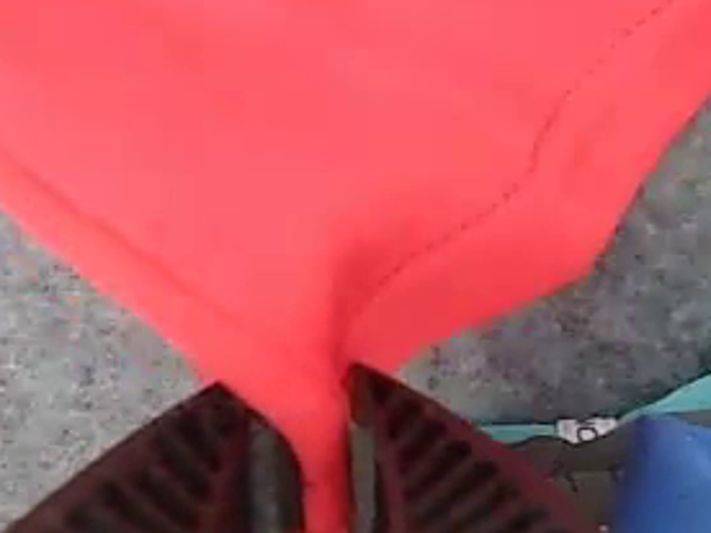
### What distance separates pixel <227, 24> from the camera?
15.0cm

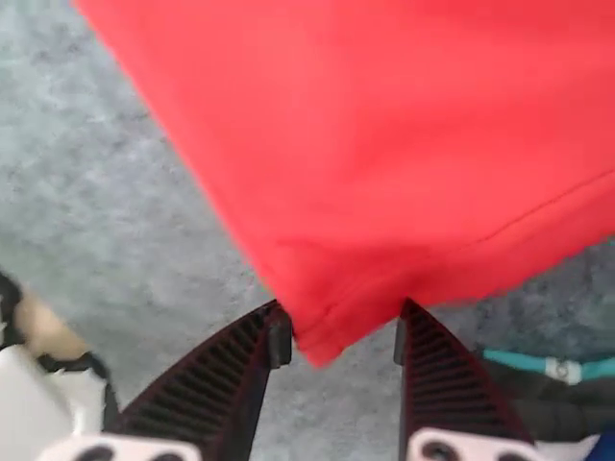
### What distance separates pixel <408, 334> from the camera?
11.0cm

